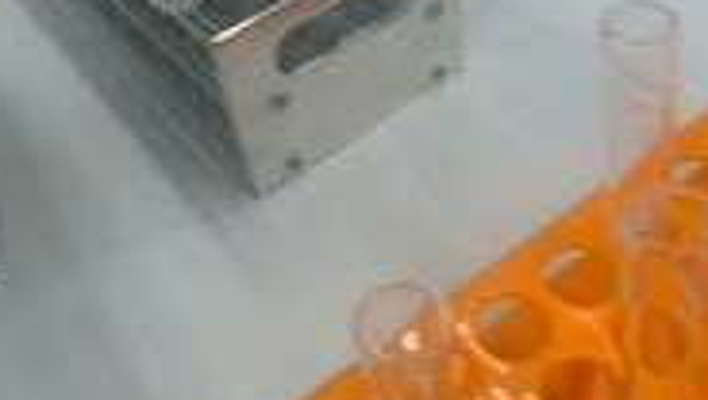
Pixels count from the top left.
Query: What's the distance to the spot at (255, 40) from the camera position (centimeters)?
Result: approx. 26.5 centimeters
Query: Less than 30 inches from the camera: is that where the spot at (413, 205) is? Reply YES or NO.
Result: YES
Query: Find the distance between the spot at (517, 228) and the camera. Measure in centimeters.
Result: approx. 28.3 centimeters
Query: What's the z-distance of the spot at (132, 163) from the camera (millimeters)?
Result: approx. 329 millimeters
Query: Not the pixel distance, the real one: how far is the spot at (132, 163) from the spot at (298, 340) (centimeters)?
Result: approx. 11.0 centimeters
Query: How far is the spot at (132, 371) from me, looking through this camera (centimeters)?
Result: approx. 26.7 centimeters
